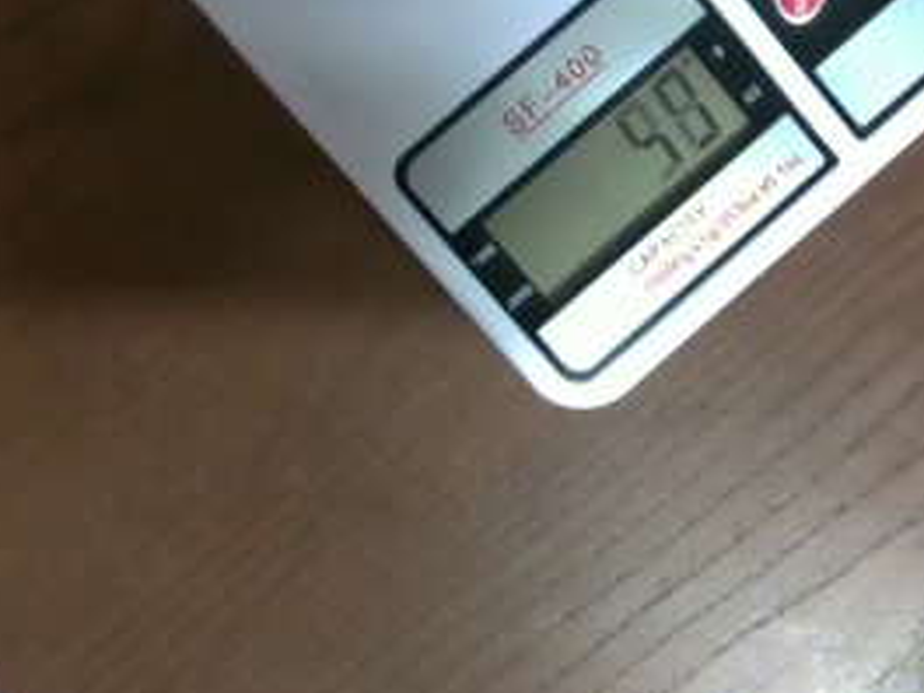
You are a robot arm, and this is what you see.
Would pulling the display to the right bring it closer to the centre of the photo?
1: yes
2: no
2
Sliding the display straight sideways out of the frame, which way is the shorter trip, right or left?
1: left
2: right
2
